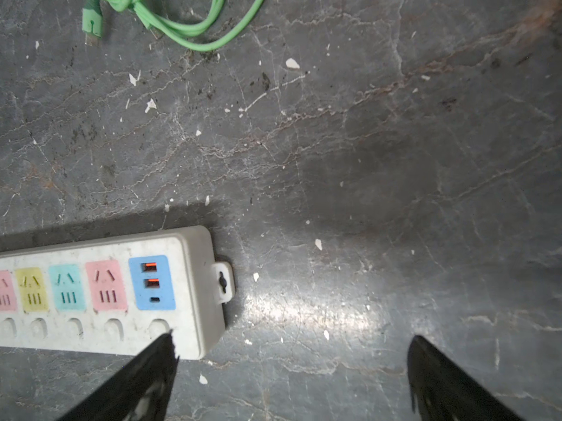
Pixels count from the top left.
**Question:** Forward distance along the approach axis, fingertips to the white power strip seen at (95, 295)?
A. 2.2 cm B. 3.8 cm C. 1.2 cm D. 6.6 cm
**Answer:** D

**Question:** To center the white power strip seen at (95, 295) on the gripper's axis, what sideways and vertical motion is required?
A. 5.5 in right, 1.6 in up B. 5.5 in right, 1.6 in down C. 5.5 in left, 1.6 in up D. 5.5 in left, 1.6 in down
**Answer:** D

